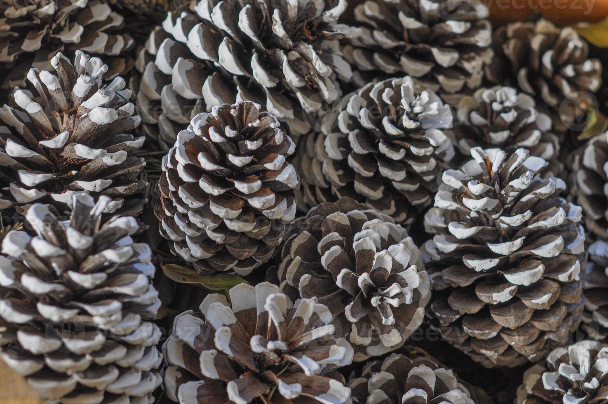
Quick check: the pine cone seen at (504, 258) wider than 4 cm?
Yes
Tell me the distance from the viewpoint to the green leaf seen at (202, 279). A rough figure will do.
30 cm
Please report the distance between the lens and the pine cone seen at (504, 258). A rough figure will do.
31 cm
